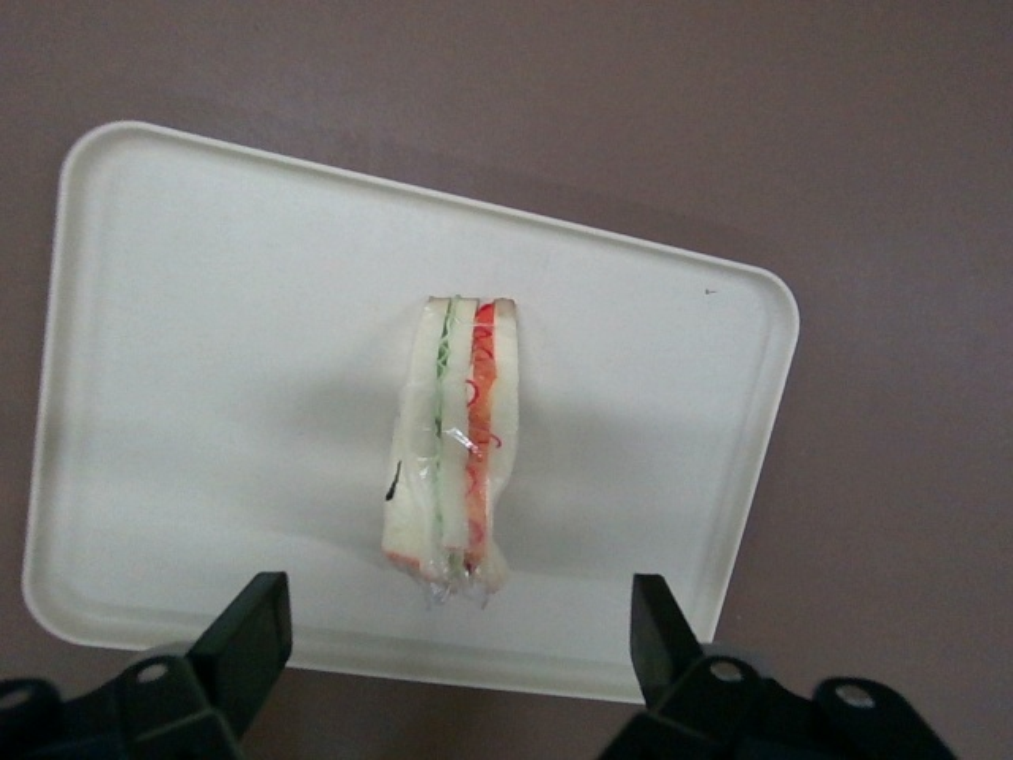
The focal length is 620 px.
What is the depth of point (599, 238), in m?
0.33
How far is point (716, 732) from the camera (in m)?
0.09
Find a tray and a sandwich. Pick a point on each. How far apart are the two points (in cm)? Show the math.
Tray: pixel (206, 349), depth ≈ 31.0 cm
Sandwich: pixel (455, 452), depth ≈ 27.6 cm
Offset across the image ≈ 13.8 cm
Depth offset = 31.0 - 27.6 = 3.4 cm
Distance = √(offset across the image² + depth offset²) = √(13.8² + 3.4²) = 14.2 cm
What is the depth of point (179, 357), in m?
0.31
